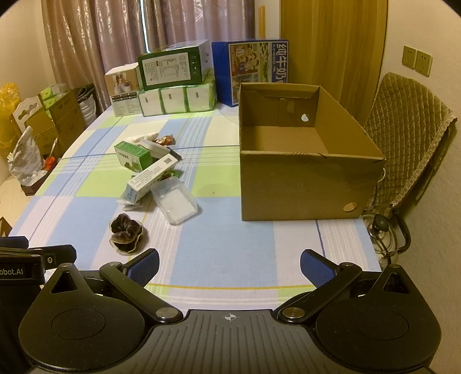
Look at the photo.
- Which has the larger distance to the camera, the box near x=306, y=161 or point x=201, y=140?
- That would be point x=201, y=140.
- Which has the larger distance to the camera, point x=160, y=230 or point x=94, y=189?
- That would be point x=94, y=189.
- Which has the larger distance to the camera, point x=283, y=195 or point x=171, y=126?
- That would be point x=171, y=126.
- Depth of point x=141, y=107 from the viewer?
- 64.8 centimeters, roughly.
